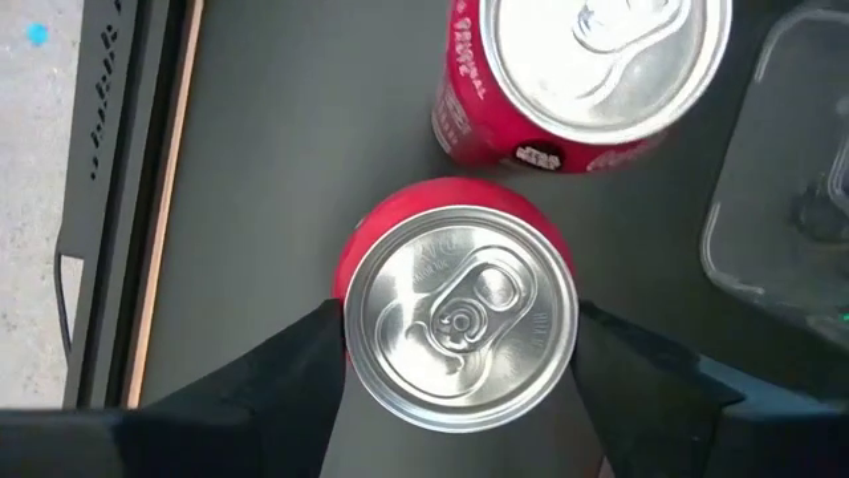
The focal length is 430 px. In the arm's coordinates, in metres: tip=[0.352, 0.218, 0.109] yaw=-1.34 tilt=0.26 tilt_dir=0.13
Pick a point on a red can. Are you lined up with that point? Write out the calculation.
Red can: at (457, 319)
Going straight down, the gripper lands at: (468, 318)
Error right in the image ≈ -0.004 m
Error up in the image ≈ 0.005 m
Image right, in the arm's axes = (cos(yaw), sin(yaw)) = (cos(-1.34), sin(-1.34)) = (0.229, -0.973)
Image up, in the arm's axes = (-sin(yaw), cos(yaw)) = (0.973, 0.229)
Move = error right * image right + error up * image up = -0.004 * (0.229, -0.973) + 0.005 * (0.973, 0.229) = (0.004, 0.005) m
Goal = tip + move = (0.352, 0.218) + (0.004, 0.005) = (0.356, 0.223) m
Distance to move = sqrt(0.004^2 + 0.005^2) = 0.006 m
Lined up (within 0.02 m)? 0.006 < 0.02, so yes
